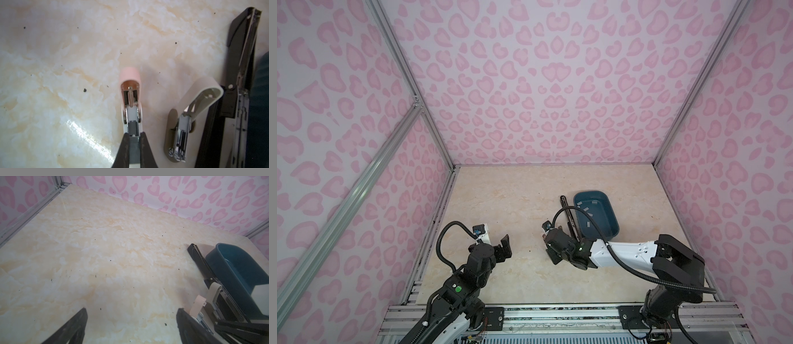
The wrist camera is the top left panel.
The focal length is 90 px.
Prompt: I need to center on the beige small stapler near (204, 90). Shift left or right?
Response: Right.

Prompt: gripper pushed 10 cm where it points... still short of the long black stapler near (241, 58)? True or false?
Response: False.

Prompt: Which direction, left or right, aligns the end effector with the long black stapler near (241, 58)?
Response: Right.

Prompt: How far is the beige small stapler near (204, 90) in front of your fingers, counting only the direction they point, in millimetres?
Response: Roughly 17 mm.

